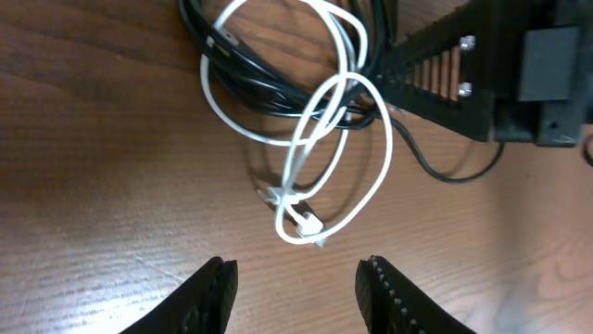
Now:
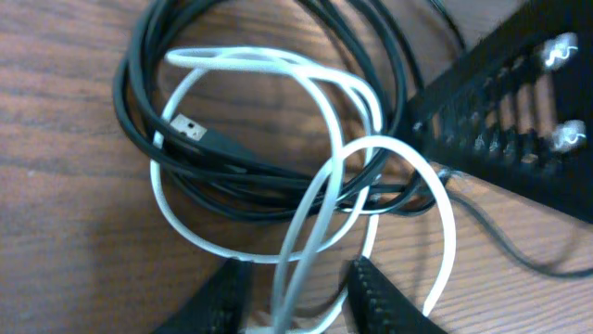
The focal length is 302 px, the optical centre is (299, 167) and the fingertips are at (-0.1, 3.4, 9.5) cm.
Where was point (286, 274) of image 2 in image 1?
[295, 153]
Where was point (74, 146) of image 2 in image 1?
[148, 40]
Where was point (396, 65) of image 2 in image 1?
[377, 22]
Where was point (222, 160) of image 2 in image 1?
[250, 65]
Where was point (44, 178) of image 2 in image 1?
[128, 63]
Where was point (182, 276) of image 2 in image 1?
[222, 148]
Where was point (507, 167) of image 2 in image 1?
[429, 105]
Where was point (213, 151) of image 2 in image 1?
[244, 58]
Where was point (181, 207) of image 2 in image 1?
[218, 99]
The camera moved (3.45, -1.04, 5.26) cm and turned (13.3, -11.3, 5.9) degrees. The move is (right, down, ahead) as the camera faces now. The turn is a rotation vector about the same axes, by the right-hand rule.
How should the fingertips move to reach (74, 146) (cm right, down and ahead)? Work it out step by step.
Same point in image 1: (148, 40)
Lens distortion: small
With the camera's turn undone = (148, 40) rotated by (-13.3, 11.3, -5.9) degrees = (216, 133)
Parallax in x = 216 - 74 = 142 px
Pixels from centre = 216 - 299 = -83 px
Depth = (focal length * move right - pixels from centre * move ahead) / parallax = (302 * 3.45 - (-83) * 5.26) / 142 = (1041.9 - (-436.58)) / 142 = 1478.48 / 142 = 10.4 cm
Right of the camera = (x - centre x) * depth / focal length = (74 - 299) * 10.4 / 302 = -7.7 cm
Down from the camera = (y - centre y) * depth / focal length = (146 - 167) * 10.4 / 302 = -0.7 cm
From the fingertips = (right, down, depth) - fingertips = (-7.7, -0.7, 10.4) - (-0.1, 3.4, 9.5) = (-7.6, -4.1, 0.9) cm
Would closing now pinch that exact spot? no
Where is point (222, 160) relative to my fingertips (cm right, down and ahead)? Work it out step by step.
Same point in image 1: (250, 65)
Lens distortion: small
With the camera's turn undone = (250, 65) rotated by (-13.3, 11.3, -5.9) degrees = (305, 142)
Parallax in x = 305 - 222 = 83 px
Pixels from centre = 305 - 299 = 6 px
Depth = (focal length * move right - pixels from centre * move ahead) / parallax = (302 * 3.45 - 6 * 5.26) / 83 = (1041.9 - 31.56) / 83 = 1010.34 / 83 = 12.2 cm
Right of the camera = (x - centre x) * depth / focal length = (222 - 299) * 12.2 / 302 = -3.1 cm
Down from the camera = (y - centre y) * depth / focal length = (160 - 167) * 12.2 / 302 = -0.3 cm
From the fingertips = (right, down, depth) - fingertips = (-3.1, -0.3, 12.2) - (-0.1, 3.4, 9.5) = (-3.0, -3.7, 2.7) cm
Would closing now pinch that exact spot? no
